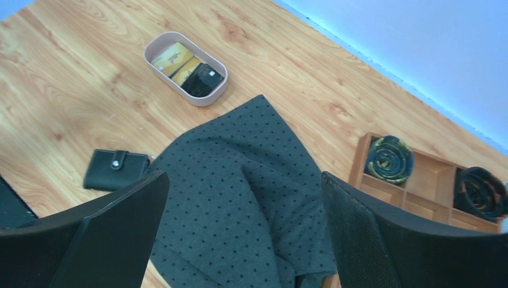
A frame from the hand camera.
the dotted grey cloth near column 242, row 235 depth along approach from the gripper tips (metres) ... 0.071
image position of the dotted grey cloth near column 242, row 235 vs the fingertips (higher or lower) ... lower
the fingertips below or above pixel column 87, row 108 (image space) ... below
